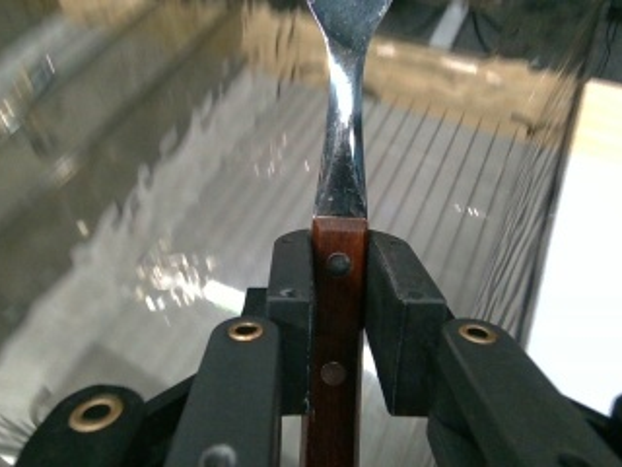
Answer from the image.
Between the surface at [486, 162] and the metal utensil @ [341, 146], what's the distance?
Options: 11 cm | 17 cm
17 cm
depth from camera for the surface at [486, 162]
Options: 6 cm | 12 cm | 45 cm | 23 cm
23 cm
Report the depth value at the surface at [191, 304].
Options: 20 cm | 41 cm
20 cm
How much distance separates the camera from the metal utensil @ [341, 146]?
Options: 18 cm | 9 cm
9 cm
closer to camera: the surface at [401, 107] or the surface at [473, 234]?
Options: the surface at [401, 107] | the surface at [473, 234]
the surface at [473, 234]
